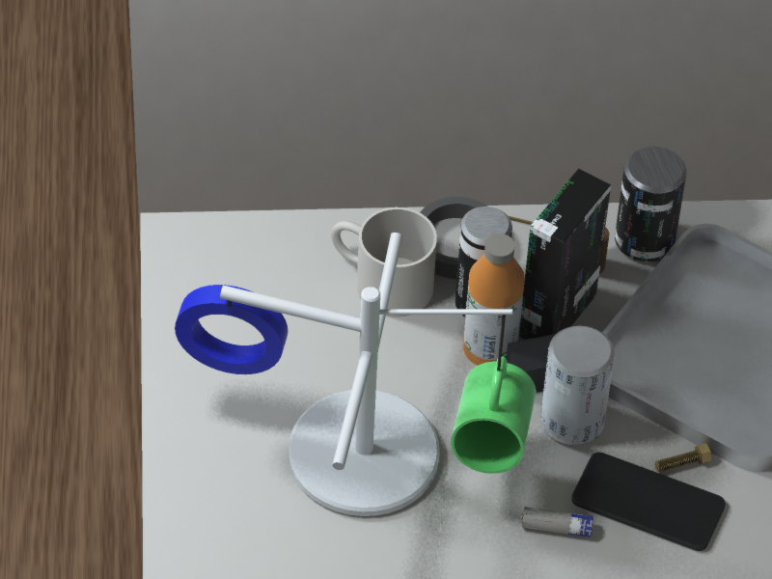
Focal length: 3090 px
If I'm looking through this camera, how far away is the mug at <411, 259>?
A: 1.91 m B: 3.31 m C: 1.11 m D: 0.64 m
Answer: B
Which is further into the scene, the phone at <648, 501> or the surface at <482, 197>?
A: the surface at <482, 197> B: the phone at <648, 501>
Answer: A
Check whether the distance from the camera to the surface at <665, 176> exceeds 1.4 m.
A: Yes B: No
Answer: A
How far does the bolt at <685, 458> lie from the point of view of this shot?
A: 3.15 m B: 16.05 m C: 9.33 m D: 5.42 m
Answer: A
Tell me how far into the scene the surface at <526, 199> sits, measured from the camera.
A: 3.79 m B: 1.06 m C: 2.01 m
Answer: A
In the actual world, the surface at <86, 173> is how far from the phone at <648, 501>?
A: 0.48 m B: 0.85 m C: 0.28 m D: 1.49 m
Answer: D
